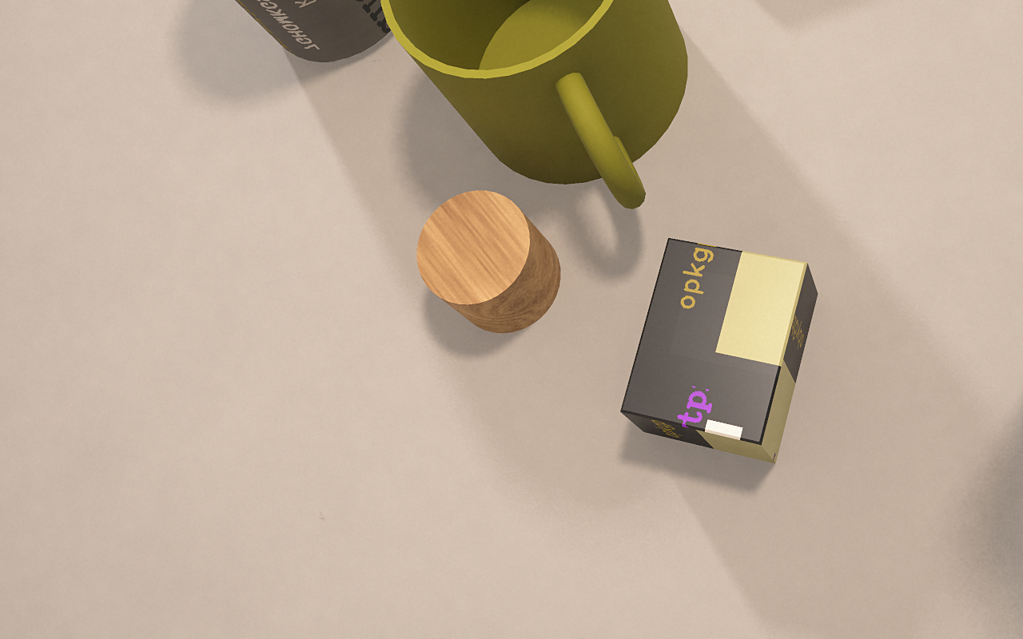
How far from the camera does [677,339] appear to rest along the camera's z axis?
41.5 centimetres

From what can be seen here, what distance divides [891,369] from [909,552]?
62mm

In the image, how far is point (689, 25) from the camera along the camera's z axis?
48.8 centimetres

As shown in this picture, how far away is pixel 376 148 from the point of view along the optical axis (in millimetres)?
519

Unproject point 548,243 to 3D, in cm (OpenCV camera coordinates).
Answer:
(1.4, -2.9, 47.3)

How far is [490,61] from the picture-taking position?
508mm

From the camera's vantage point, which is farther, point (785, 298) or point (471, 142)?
point (471, 142)

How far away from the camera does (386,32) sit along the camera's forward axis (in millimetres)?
526

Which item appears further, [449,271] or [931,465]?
[449,271]

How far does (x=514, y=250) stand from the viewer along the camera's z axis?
442mm

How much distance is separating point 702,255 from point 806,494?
8.9 cm

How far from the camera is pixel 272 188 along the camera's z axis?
1.742 feet

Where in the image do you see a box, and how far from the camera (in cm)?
(721, 348), 41.0 cm

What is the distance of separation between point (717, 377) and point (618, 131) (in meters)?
0.104

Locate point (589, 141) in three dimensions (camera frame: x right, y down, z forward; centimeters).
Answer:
(2.5, -5.8, 40.2)

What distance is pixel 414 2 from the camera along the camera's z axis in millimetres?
449

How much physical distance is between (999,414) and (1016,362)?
1.9 centimetres

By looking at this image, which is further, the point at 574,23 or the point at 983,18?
the point at 574,23
